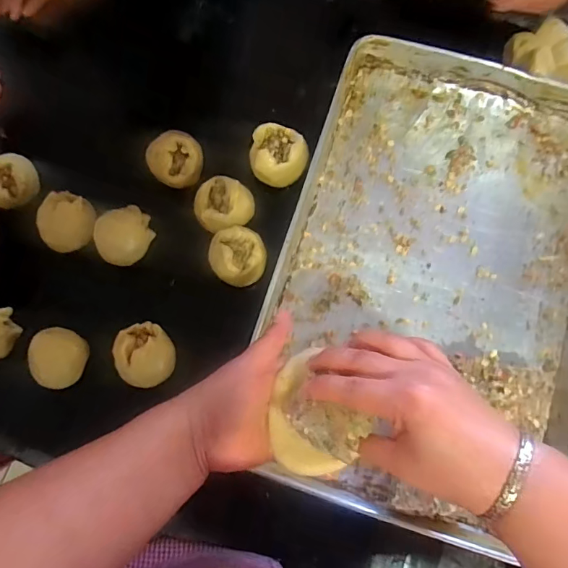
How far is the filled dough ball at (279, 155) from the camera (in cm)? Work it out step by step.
Opposite edges: (276, 123), (276, 188)
Physical size ≈ 9.0 cm
Size in pixels = 188 − 123 = 65 px
Focal length ≈ 440 px
Depth = focal length × physical size ÷ size in pixels = 440 × 9.0 ÷ 65 = 60.9 cm
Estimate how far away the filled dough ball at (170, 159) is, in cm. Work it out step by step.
Opposite edges: (145, 158), (203, 158)
Physical size ≈ 8.0 cm
Size in pixels = 203 − 145 = 58 px
Depth = focal length × physical size ÷ size in pixels = 440 × 8.0 ÷ 58 = 60.7 cm
